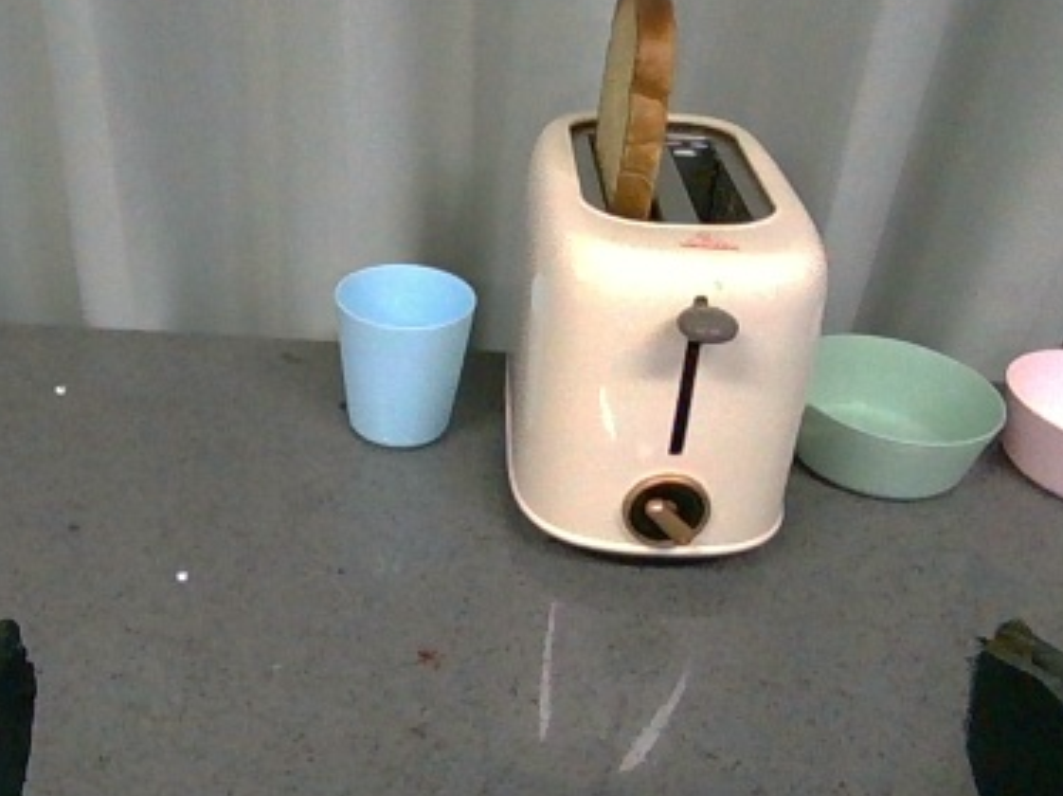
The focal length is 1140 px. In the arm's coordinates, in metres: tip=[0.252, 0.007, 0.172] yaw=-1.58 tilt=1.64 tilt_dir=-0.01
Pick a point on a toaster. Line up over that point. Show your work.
Toaster: at (669, 325)
Going straight down, the gripper lands: below the picture
Offset right in the picture ≈ 0.113 m
Offset up in the picture ≈ 0.367 m
Picture right, in the arm's axes = (cos(yaw), sin(yaw)) = (cos(-1.58), sin(-1.58)) = (-0.009, -1.000)
Picture up, in the arm's axes = (-sin(yaw), cos(yaw)) = (1.000, -0.009)
Move = offset right × picture right + offset up × picture up = 0.113 × (-0.009, -1.000) + 0.367 × (1.000, -0.009) = (0.366, -0.116) m
Target = tip + move = (0.252, 0.007) + (0.366, -0.116) = (0.618, -0.109) m
Distance to move = √(0.366² + (-0.116)²) = 0.384 m
Lined up to begin with (within 0.02 m)? 0.384 ≥ 0.02, so no
